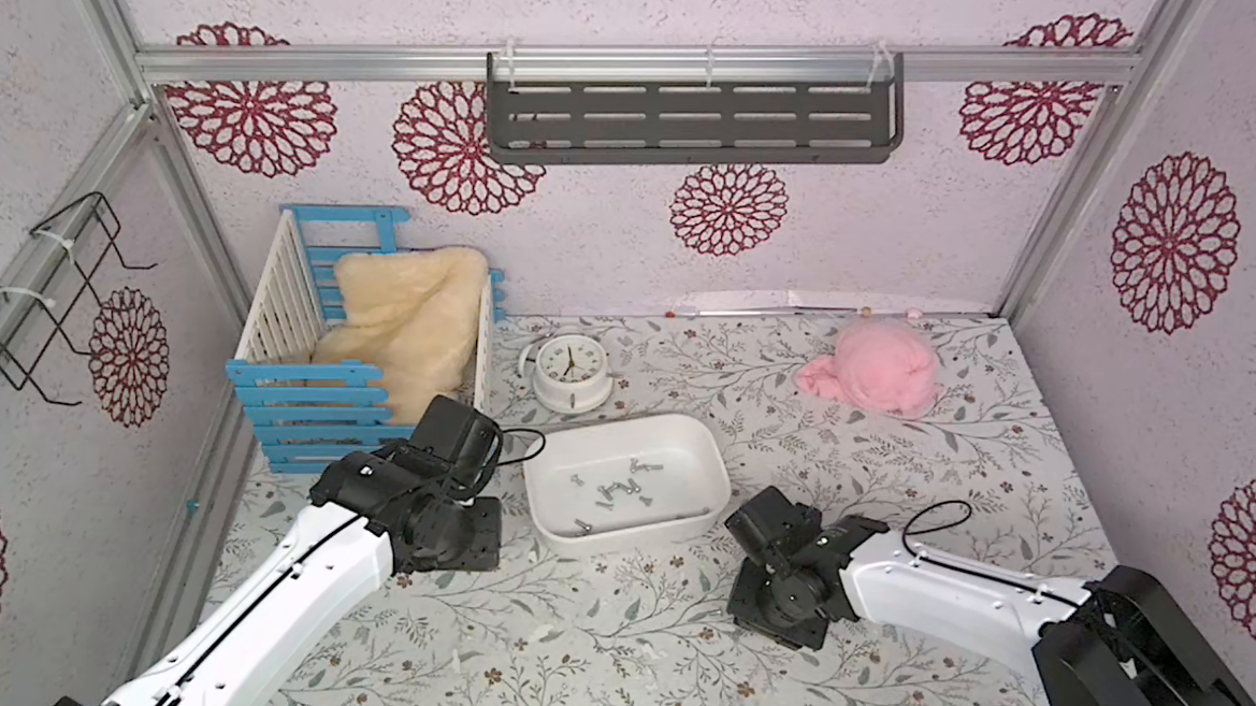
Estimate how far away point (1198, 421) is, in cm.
89.5
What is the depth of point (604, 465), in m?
1.066
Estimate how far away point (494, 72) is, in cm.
92.4
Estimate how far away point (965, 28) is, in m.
0.940
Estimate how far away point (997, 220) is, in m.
1.158
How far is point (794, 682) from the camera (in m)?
0.882
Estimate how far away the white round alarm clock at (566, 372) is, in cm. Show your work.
True span ≈ 12.4 cm
Opposite edges: (522, 372), (610, 372)
Apparent span = 610 − 522 = 88 px
Focal length ≈ 800 px
Depth = focal length × true span ÷ apparent span = 800 × 12.4 ÷ 88 = 112.7 cm
